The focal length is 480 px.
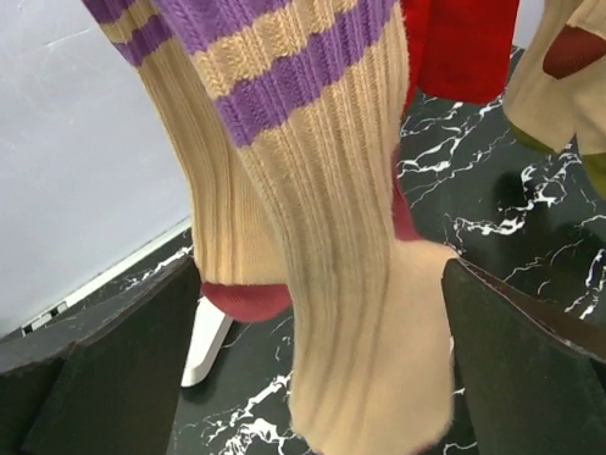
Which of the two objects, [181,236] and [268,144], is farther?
[181,236]

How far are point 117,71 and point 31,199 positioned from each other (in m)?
0.157

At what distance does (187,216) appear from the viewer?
0.559 m

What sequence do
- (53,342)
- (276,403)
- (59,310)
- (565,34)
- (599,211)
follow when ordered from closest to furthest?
(53,342) → (565,34) → (276,403) → (599,211) → (59,310)

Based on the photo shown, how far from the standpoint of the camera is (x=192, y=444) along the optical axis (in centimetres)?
38.7

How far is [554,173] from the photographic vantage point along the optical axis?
1.583 ft

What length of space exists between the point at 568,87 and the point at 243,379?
35.8 cm

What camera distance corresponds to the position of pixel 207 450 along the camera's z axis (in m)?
0.382

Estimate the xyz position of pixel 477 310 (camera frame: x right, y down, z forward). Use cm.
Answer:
(4.1, 1.9, 11.1)

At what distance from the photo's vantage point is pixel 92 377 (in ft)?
0.271

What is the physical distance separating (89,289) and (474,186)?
0.424 meters

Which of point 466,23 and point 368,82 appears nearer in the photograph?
point 368,82

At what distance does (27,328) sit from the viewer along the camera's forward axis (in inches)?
20.83

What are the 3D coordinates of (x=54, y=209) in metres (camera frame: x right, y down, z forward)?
(-0.260, -0.019, 0.506)

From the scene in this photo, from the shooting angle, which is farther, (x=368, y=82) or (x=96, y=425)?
(x=368, y=82)

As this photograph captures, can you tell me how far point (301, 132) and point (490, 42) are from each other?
12.35 inches

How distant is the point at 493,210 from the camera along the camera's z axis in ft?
1.543

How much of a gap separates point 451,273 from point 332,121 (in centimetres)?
5.6

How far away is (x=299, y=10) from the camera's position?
9.4 cm

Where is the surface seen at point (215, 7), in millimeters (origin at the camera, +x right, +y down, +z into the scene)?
(-16, -40, 86)

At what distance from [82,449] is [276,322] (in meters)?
0.365

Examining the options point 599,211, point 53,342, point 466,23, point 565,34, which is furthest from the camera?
point 599,211

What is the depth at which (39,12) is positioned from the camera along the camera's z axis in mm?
404
